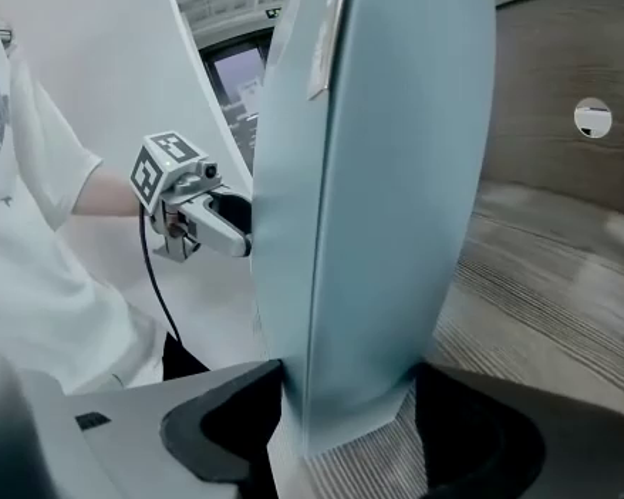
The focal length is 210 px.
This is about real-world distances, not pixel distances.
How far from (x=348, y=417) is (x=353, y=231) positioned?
0.09 m

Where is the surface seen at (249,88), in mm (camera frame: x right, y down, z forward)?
(-1035, -2474, 2907)

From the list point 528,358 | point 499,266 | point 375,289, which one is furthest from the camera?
point 499,266

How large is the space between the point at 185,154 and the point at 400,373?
30.8cm

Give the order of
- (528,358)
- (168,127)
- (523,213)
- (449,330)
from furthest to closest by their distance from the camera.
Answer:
1. (168,127)
2. (523,213)
3. (449,330)
4. (528,358)

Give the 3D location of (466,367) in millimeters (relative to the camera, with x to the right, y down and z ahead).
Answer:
(96, 75, 102)

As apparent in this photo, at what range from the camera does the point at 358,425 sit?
9.0 cm

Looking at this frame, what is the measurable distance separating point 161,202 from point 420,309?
0.27 meters

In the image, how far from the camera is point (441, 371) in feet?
0.22

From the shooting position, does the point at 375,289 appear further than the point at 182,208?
No

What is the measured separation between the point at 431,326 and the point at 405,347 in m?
0.01

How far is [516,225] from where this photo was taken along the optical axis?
0.18m

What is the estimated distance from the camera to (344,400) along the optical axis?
7.6 centimetres

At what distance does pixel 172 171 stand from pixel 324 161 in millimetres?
237

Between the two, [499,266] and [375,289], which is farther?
[499,266]

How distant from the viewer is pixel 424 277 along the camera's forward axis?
0.210 ft

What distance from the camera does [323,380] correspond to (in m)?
0.07

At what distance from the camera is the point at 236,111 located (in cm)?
302.1

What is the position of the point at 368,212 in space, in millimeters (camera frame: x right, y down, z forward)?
(14, -9, 51)

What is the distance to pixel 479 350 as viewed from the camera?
0.11 meters

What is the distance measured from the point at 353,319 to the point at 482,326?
128mm

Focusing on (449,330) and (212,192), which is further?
(212,192)

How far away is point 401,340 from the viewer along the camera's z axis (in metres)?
0.07
